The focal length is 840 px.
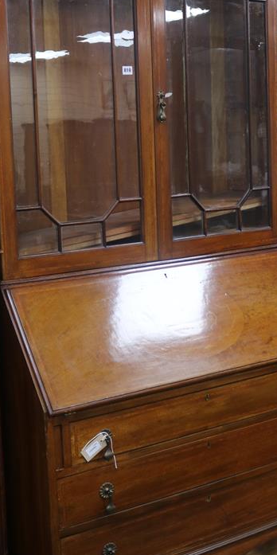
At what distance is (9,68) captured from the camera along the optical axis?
2238 millimetres

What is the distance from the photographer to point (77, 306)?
2335mm

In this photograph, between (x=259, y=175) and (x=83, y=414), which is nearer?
(x=83, y=414)

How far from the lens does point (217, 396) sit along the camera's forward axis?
8.04ft

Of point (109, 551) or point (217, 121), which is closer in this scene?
point (109, 551)

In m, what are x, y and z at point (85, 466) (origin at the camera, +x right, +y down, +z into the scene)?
(-0.14, 0.50, 2.20)

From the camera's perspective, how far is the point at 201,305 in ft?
8.36

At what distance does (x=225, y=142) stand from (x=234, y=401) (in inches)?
33.2

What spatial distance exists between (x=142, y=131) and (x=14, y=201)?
47 cm

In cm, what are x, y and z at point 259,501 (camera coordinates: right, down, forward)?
(38, 69, 261)

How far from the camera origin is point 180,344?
2.43 meters

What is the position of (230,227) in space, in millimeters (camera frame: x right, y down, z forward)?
(303, -166, 2760)

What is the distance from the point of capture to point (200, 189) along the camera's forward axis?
2673mm

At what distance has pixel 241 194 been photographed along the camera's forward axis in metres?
2.78

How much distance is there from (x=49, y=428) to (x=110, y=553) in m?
0.42

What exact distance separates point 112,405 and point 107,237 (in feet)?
1.72

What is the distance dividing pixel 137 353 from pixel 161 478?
354mm

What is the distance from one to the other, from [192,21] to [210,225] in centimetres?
64

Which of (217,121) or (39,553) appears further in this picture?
(217,121)

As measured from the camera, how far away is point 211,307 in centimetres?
256

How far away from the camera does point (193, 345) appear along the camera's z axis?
245cm
